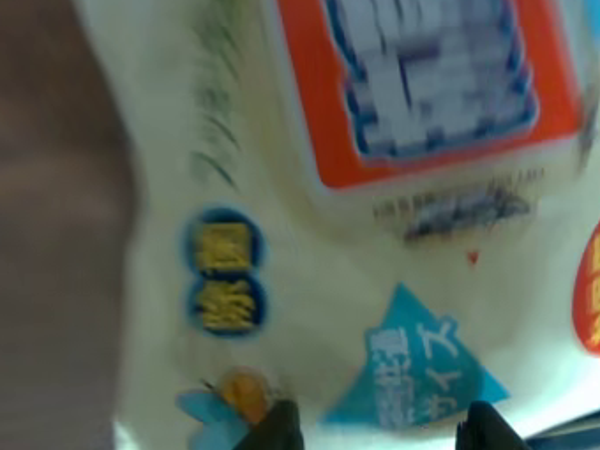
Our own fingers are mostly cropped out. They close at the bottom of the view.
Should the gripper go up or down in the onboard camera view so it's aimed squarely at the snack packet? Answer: I'd say up.
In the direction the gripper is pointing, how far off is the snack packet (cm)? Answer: About 1.8 centimeters, forward only.
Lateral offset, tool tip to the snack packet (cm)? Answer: Just about 0.6 centimeters right.
